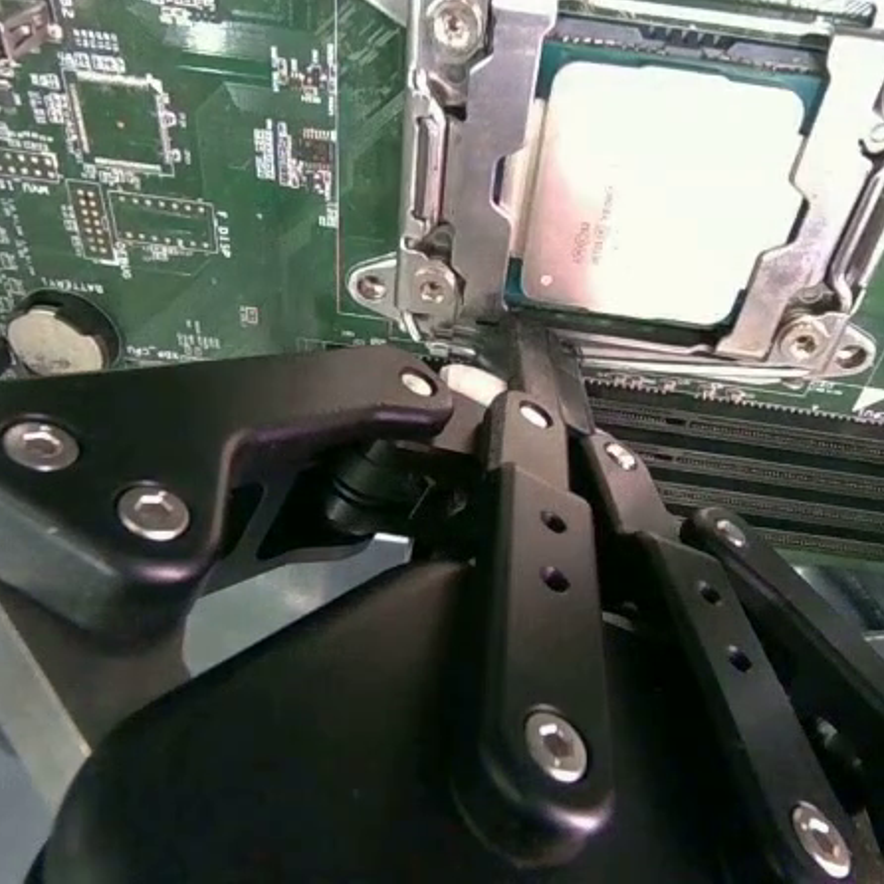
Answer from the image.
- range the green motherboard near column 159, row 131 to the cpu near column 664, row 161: 8.8 centimetres.
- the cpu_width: 4.4 centimetres.
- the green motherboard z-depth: 13.9 centimetres.
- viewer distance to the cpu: 12.5 centimetres.
